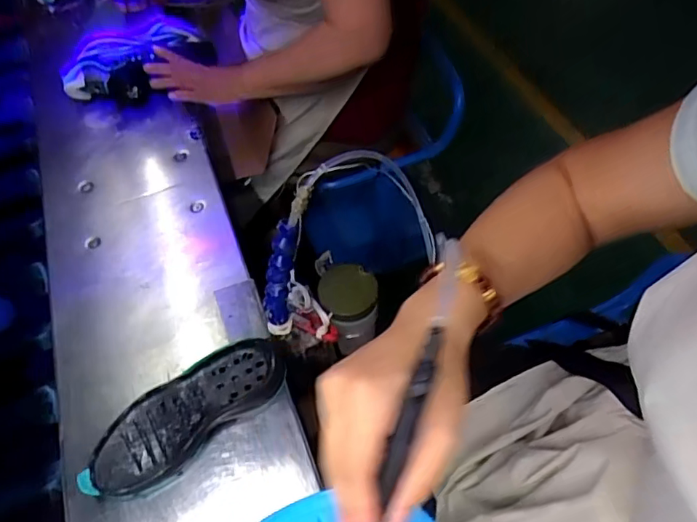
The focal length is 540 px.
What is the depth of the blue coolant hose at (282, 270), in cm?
56.6
